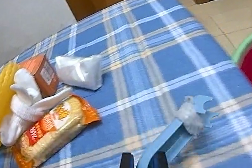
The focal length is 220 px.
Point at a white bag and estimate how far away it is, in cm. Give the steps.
Pixel: (80, 71)
Endpoints: (78, 56), (78, 87)
Size in pixels = 87 - 56 = 31 px
Actual size ≈ 3.5 cm
Depth = focal length * actual size / size in pixels = 220 * 3.5 / 31 = 24.8 cm
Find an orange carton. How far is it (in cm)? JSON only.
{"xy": [43, 73], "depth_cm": 24.7}
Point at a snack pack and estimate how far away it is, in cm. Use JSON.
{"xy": [53, 134], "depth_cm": 19.0}
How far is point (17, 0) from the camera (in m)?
1.303
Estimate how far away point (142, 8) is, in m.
0.345
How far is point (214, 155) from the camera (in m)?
0.148
